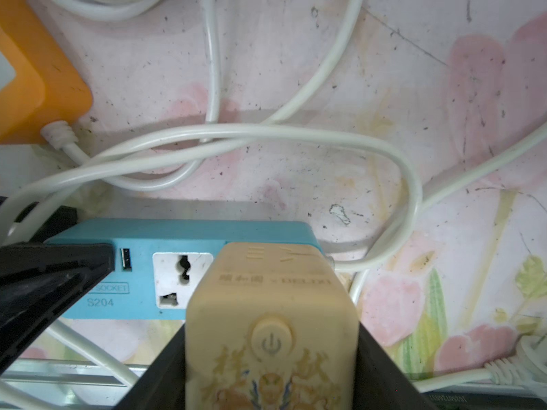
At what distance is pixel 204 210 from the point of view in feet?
0.503

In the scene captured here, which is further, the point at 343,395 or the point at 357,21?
the point at 357,21

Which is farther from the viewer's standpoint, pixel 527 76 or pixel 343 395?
pixel 527 76

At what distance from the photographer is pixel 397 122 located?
5.83 inches

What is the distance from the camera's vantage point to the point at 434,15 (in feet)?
0.439

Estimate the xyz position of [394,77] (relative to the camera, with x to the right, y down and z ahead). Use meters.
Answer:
(0.073, -0.072, 0.141)

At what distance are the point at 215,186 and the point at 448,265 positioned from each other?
18.2 centimetres

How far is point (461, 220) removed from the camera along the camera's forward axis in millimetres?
170

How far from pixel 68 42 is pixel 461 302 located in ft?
1.029

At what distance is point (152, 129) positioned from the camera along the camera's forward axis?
5.40 inches

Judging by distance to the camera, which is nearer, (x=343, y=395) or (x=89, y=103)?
(x=343, y=395)

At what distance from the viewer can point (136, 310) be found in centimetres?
13.4

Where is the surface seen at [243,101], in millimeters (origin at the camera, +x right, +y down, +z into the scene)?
(-18, -58, 137)

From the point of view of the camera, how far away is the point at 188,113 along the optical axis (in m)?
0.136

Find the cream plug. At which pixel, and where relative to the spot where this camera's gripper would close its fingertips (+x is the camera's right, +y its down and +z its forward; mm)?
(271,319), offset (2, -16, -26)

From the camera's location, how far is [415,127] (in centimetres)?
15.0

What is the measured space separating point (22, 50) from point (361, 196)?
0.630 feet

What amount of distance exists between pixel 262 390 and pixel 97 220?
14.0cm
